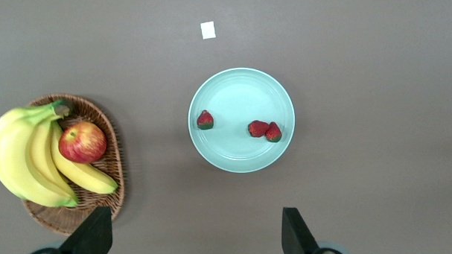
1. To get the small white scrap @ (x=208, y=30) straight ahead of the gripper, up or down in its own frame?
up
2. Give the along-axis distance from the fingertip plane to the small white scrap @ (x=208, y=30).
39.1 centimetres
